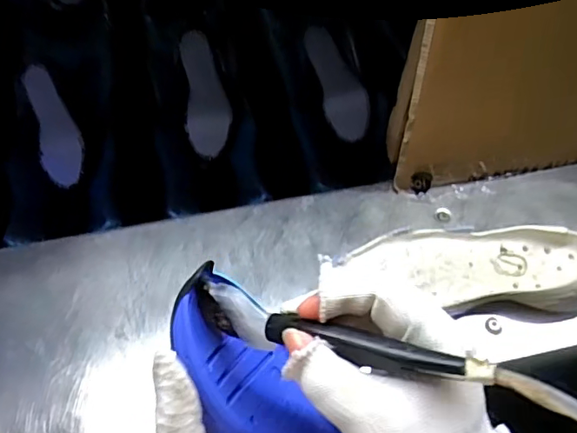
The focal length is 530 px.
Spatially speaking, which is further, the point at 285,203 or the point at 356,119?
the point at 356,119

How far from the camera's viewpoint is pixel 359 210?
62.6 centimetres

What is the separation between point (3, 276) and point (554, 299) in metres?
0.572

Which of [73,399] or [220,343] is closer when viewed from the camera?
[220,343]

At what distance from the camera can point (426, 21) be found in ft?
1.518

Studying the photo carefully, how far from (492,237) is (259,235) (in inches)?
9.92

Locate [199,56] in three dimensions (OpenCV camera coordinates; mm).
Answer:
(-126, -226, 754)

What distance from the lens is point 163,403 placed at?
26.9cm

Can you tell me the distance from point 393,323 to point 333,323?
0.099 ft

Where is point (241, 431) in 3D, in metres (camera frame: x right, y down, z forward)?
(-0.026, 0.118, 0.291)

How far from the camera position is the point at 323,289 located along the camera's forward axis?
0.841 ft

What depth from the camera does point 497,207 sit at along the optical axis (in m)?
0.627

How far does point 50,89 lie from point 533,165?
2.097 feet

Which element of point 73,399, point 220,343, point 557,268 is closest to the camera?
point 220,343

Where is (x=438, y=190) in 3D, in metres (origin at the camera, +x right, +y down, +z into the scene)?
(0.181, -0.031, 0.643)

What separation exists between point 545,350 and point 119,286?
0.440 metres

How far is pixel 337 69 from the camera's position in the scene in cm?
75.7

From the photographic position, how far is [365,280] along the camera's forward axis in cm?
55.3

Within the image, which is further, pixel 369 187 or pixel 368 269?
pixel 369 187

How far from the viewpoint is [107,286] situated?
1.833 ft

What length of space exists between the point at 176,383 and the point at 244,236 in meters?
0.338

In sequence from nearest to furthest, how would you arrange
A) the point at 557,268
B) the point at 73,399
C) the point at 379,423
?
the point at 379,423 → the point at 73,399 → the point at 557,268

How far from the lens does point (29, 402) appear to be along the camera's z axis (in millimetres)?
499
